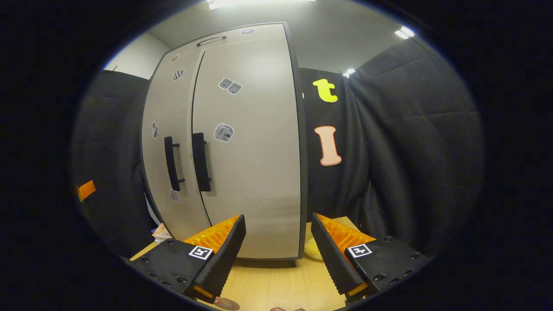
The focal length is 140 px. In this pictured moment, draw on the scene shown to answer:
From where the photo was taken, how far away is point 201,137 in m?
0.266

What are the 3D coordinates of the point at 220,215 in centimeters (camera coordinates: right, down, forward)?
(-15.5, 17.8, 32.9)

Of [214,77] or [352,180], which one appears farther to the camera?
[352,180]

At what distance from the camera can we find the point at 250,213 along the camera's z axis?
1.066 ft

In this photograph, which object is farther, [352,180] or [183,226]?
[352,180]

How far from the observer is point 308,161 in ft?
2.868

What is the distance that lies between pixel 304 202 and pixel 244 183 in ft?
0.510

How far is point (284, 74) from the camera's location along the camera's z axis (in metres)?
0.275

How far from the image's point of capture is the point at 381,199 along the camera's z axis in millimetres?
712

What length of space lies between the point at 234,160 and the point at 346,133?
0.940 m

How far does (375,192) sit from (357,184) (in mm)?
166

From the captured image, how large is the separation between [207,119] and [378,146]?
99.1cm

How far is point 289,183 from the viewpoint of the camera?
0.312m

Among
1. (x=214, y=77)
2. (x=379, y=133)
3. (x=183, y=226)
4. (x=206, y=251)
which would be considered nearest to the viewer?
(x=206, y=251)

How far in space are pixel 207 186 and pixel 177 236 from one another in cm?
38.8

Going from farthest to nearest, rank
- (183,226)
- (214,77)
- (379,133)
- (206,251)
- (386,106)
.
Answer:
(379,133) → (386,106) → (183,226) → (214,77) → (206,251)

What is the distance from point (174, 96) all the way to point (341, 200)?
1150mm

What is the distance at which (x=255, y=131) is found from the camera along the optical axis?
29.5cm

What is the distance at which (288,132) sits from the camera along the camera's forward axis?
0.968 ft

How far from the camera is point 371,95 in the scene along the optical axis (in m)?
0.742

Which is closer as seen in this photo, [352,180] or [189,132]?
[189,132]

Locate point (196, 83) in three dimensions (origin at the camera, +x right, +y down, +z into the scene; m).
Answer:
(-0.221, -0.236, 0.276)

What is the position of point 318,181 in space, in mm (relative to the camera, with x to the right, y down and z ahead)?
(276, 171, 882)
